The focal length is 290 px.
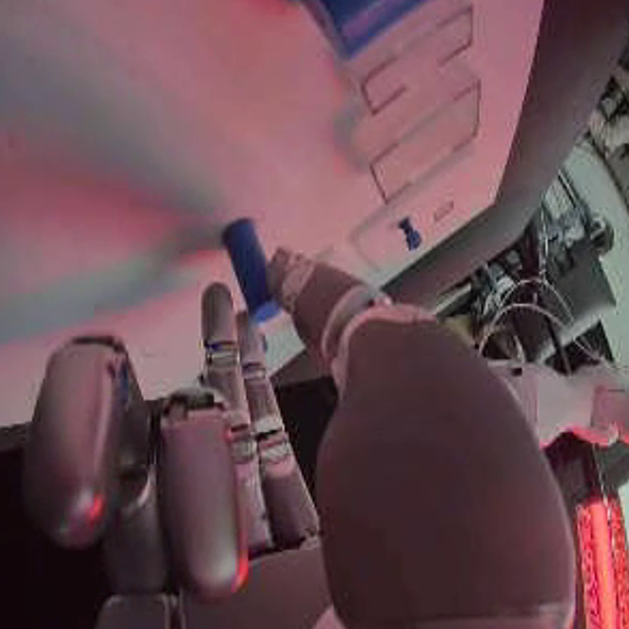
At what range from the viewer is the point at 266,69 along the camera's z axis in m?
0.092

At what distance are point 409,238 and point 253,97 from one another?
16.0cm

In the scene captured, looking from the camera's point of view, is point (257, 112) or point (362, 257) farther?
point (362, 257)

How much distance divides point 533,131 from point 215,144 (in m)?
0.287

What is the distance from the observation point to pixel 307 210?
0.171 m

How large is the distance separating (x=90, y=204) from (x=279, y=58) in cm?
8.0

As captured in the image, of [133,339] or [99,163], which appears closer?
[99,163]

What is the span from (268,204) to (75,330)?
0.380 feet

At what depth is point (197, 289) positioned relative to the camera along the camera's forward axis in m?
0.172

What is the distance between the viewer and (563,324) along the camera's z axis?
3.936 ft

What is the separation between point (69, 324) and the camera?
0.119m

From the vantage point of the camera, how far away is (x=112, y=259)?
11.3cm

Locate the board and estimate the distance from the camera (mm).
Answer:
[144, 146], 88 mm

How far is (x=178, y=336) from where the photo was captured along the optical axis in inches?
7.83

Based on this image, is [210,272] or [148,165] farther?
[210,272]

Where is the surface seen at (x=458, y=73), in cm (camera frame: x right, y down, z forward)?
(6.4, -9.2, 10.9)

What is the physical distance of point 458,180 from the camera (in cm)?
22.6

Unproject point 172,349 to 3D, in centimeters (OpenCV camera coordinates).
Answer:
(-11.0, 1.9, 20.7)
